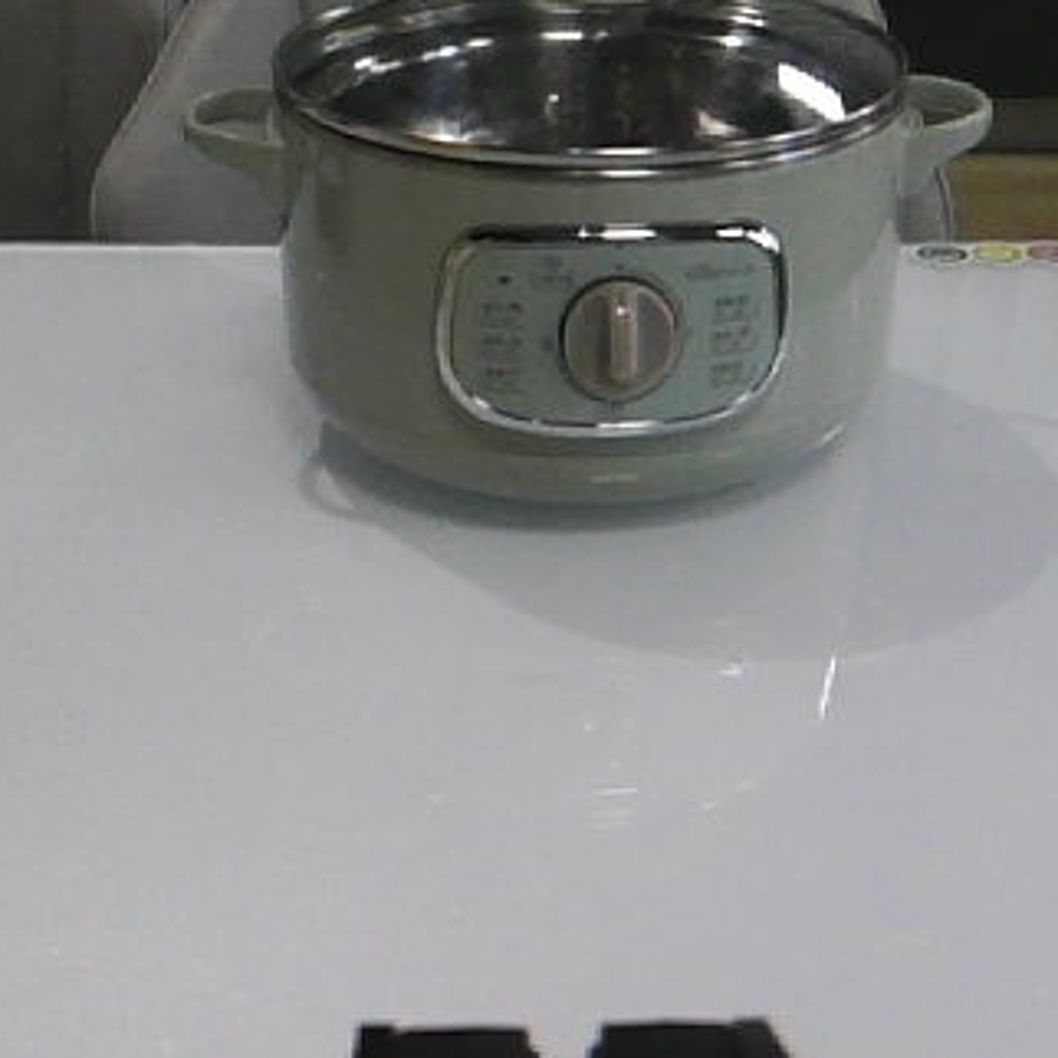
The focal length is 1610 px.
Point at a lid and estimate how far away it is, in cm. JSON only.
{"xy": [422, 80], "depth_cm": 63.8}
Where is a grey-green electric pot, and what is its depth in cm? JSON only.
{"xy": [593, 251], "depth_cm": 53.4}
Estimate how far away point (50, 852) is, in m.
0.466
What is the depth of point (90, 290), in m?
0.801
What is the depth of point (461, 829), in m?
0.470
